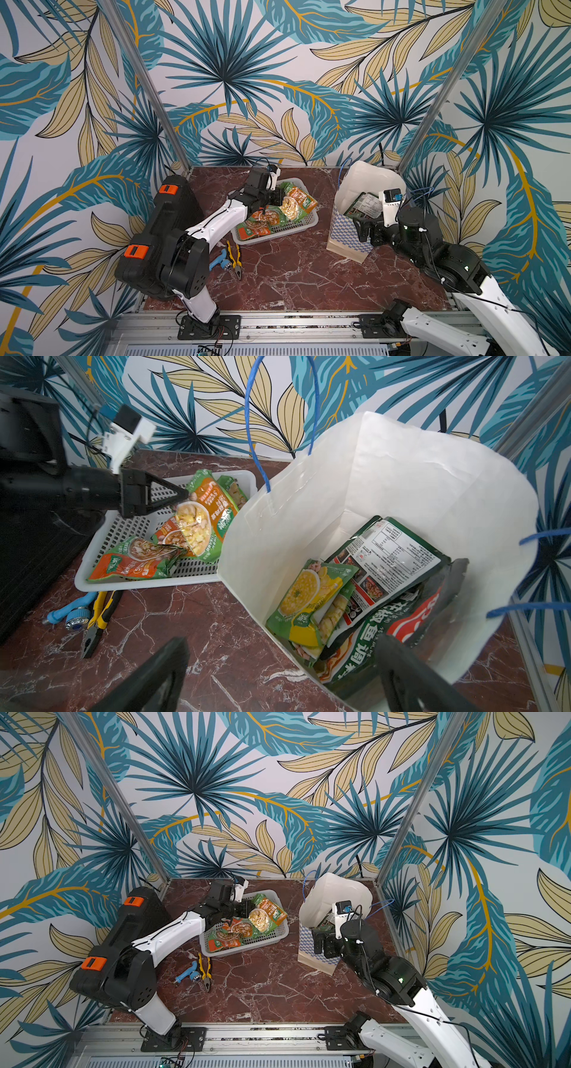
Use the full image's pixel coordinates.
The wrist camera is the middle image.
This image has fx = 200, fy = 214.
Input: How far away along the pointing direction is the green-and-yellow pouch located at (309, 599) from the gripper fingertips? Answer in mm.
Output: 208 mm.
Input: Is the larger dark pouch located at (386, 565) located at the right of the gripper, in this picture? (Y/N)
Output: Y.
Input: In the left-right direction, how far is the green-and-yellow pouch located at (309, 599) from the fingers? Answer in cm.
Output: 4.8 cm to the right.
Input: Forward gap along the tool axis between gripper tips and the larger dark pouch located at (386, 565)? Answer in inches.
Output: 7.9 in.
